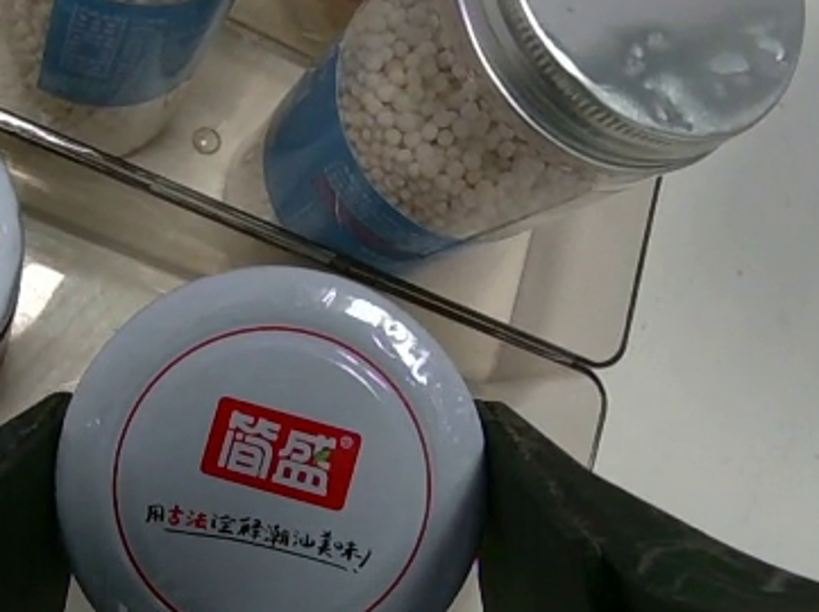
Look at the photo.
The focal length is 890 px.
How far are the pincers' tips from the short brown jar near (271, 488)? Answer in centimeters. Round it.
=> Distance is 3 centimetres.
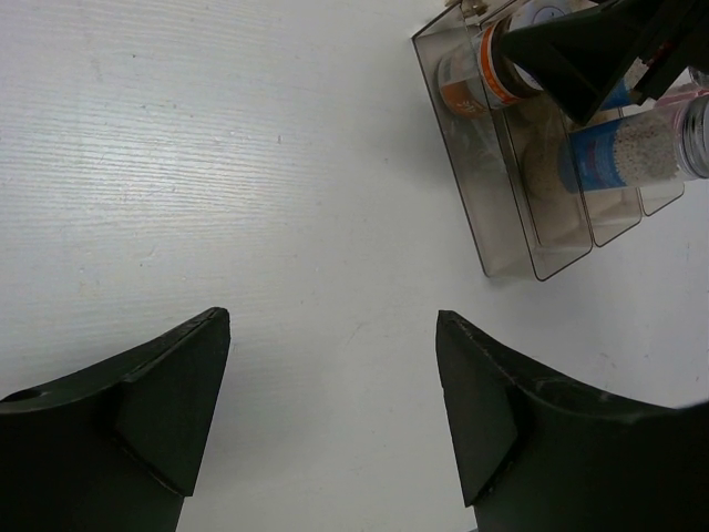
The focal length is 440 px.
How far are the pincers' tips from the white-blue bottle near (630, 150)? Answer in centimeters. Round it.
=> Distance is 31 centimetres.
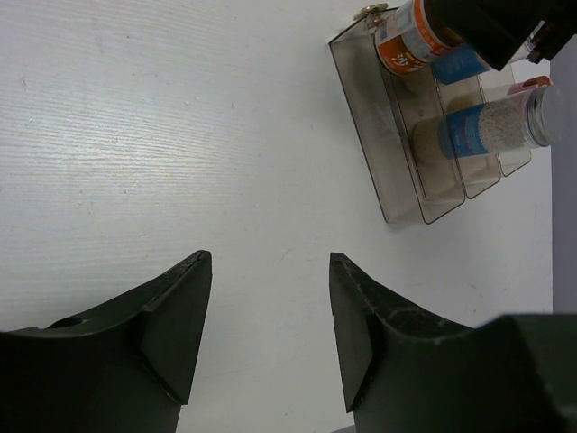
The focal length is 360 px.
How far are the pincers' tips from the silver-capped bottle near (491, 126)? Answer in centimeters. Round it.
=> Distance is 33 centimetres.
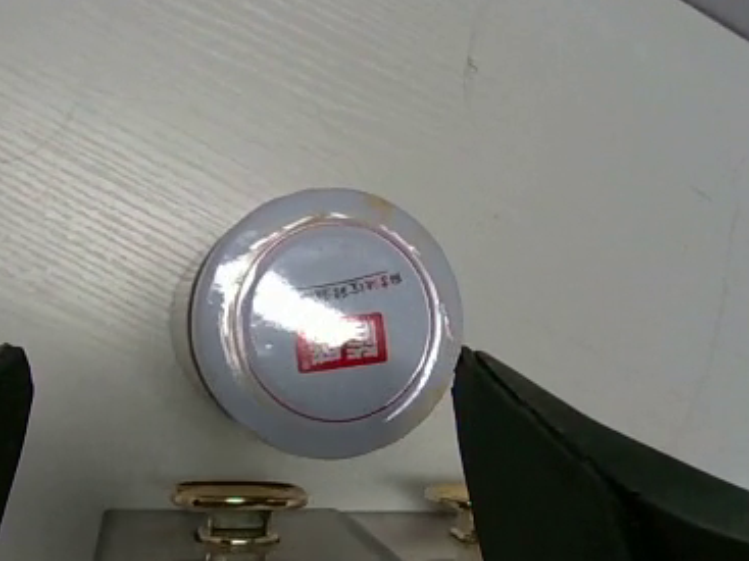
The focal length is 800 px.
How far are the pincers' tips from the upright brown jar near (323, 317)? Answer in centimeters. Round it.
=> Distance is 3 centimetres.
